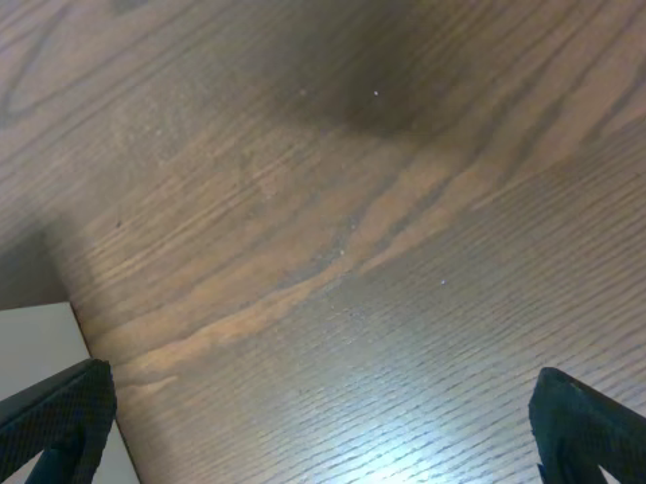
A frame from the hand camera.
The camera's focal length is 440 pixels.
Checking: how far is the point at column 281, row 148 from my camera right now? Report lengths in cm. 27.7 centimeters
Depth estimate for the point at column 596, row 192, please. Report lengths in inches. 9.2 inches
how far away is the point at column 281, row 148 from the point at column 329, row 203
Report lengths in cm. 4.7 centimeters
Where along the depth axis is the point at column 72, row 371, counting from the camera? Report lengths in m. 0.084 meters
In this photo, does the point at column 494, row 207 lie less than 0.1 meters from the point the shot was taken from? No
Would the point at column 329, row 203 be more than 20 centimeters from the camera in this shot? Yes
